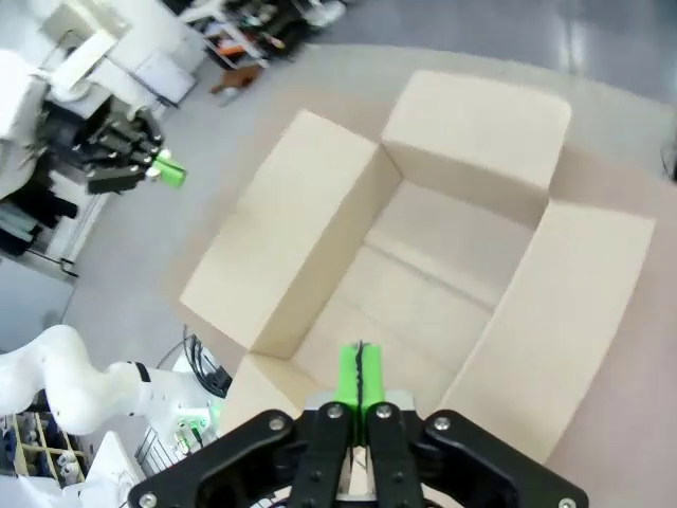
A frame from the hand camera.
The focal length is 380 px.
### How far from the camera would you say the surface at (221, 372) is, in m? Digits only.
0.80

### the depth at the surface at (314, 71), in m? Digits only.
2.39

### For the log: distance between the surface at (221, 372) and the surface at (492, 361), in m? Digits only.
0.64

